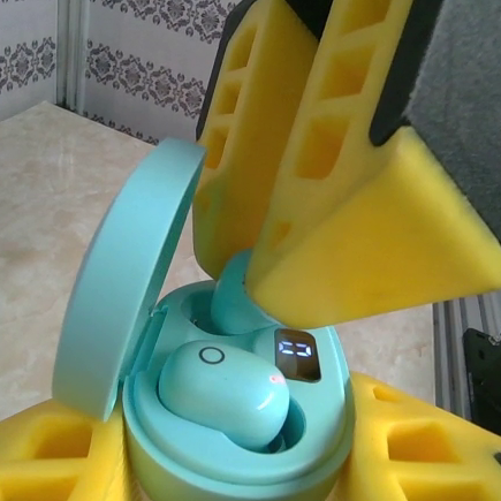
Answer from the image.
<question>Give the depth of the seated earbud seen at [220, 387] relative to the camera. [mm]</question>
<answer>74 mm from the camera.</answer>
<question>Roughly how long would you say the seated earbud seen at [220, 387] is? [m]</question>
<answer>I'd say 0.022 m.</answer>
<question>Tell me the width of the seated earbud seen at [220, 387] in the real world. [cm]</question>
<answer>Roughly 1.4 cm.</answer>
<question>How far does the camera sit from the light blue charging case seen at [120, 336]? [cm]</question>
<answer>Roughly 6.7 cm from the viewpoint.</answer>
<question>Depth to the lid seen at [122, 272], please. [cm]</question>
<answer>Looks like 6.7 cm.</answer>
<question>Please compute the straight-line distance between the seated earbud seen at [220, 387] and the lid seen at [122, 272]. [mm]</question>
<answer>My estimate is 25 mm.</answer>
